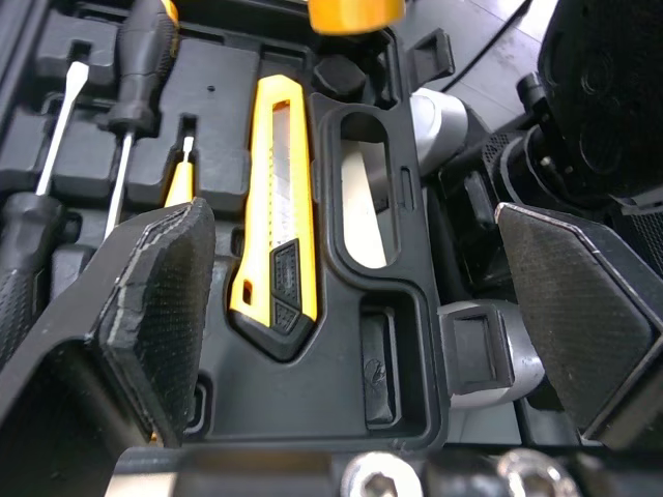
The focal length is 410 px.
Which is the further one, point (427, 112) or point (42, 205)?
point (427, 112)

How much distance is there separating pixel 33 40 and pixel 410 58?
0.193 m

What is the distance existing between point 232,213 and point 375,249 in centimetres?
6.9

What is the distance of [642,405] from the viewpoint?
6.2 cm

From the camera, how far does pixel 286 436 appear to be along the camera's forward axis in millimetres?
142

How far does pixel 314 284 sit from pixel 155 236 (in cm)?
10.8

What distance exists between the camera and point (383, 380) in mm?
174

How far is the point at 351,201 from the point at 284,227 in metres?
0.046

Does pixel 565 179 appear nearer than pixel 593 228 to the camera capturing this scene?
No

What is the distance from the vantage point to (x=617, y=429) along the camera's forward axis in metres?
0.065

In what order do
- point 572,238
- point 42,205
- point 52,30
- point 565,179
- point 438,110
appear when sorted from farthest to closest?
point 438,110 > point 565,179 > point 52,30 > point 42,205 > point 572,238

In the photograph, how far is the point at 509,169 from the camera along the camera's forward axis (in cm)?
31.1

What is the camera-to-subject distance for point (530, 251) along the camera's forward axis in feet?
0.289

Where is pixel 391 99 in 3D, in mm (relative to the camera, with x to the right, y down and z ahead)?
(33, -82, 226)

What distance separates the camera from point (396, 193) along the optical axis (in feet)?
0.670

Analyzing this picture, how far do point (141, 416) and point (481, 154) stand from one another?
0.333 m

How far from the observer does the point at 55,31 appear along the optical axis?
0.648 feet

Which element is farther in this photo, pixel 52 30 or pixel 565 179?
pixel 565 179

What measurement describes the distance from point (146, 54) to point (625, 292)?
22.3 centimetres

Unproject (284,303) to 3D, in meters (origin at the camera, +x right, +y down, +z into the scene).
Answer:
(-0.019, 0.023, 0.167)

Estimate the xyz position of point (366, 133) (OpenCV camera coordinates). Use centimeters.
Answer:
(1.9, -6.2, 22.1)

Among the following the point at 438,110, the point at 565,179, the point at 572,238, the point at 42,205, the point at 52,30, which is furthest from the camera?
the point at 438,110

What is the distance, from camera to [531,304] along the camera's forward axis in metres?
0.089
